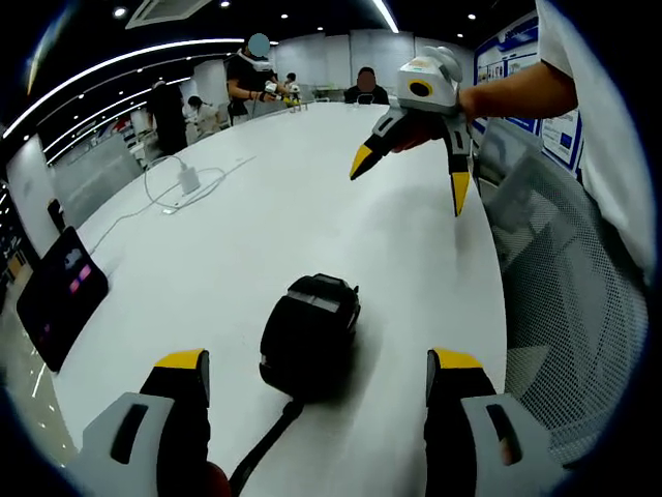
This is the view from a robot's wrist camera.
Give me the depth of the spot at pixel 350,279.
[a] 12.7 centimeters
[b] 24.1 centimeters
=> [b] 24.1 centimeters
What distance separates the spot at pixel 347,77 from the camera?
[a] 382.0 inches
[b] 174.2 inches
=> [b] 174.2 inches
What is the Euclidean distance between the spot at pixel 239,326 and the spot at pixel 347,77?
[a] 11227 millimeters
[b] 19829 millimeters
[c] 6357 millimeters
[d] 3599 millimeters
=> [c] 6357 millimeters
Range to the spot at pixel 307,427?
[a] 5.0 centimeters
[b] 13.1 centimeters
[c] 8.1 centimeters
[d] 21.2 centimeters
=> [b] 13.1 centimeters
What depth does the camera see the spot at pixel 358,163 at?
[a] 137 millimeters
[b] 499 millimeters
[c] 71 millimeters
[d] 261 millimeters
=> [d] 261 millimeters
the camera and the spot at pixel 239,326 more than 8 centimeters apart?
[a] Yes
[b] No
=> [a] Yes
